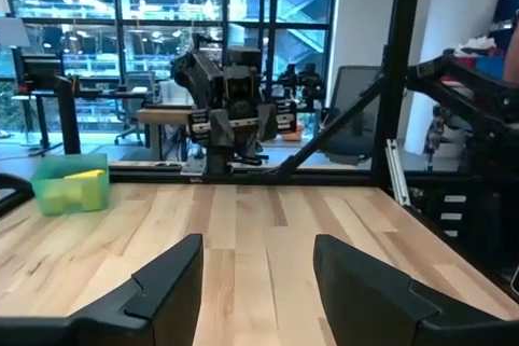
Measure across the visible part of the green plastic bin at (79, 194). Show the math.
Real span ≈ 11.6 cm
Opposite edges: (33, 187), (109, 181)
Span in the image = √((109 − 33)² + (187 − 181)²) = 76 px
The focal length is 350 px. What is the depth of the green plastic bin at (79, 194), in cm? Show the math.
Distance from the camera = focal length × real span ÷ span in the image = 350 × 11.6 ÷ 76 = 53.4 cm
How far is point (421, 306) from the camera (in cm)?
6.3
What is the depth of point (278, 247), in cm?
43.7
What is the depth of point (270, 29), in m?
3.30
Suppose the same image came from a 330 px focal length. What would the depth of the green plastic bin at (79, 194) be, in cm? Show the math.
Distance from the camera = focal length × real span ÷ span in the image = 330 × 11.6 ÷ 76 = 50.4 cm
